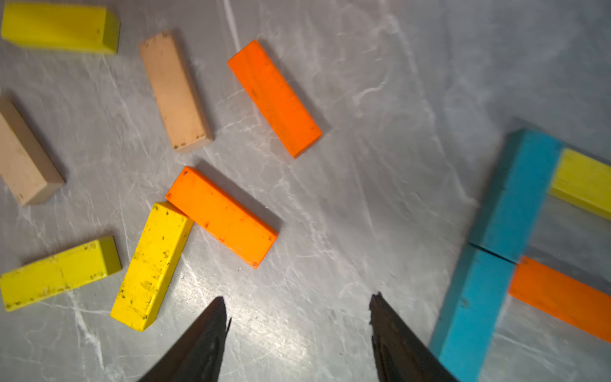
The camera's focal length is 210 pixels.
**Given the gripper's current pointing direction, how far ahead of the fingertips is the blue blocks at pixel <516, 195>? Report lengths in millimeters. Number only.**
75

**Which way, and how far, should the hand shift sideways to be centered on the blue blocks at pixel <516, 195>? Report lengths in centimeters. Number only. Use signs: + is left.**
-15.7

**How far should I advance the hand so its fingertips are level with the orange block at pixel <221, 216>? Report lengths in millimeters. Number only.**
76

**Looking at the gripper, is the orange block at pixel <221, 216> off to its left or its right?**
left

